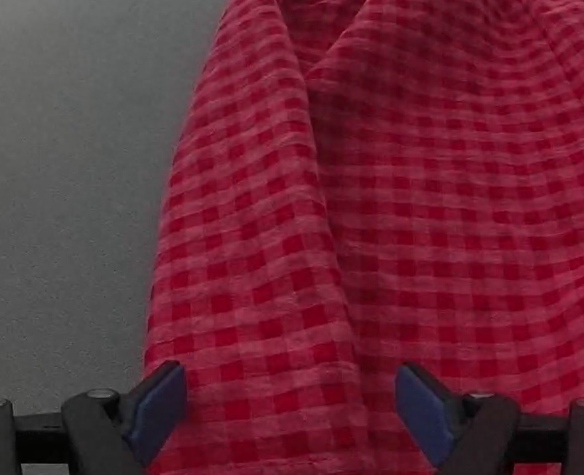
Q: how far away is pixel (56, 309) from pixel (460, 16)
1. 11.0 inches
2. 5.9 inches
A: 1. 11.0 inches
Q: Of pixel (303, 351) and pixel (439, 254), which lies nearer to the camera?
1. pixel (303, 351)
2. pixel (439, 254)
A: 1. pixel (303, 351)
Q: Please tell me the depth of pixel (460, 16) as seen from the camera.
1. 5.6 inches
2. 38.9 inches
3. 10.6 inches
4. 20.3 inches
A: 3. 10.6 inches
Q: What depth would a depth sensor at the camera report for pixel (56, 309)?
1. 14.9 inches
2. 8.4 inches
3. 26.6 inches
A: 2. 8.4 inches
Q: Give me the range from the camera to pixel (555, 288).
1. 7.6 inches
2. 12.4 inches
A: 1. 7.6 inches
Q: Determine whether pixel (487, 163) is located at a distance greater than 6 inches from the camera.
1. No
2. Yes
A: 2. Yes
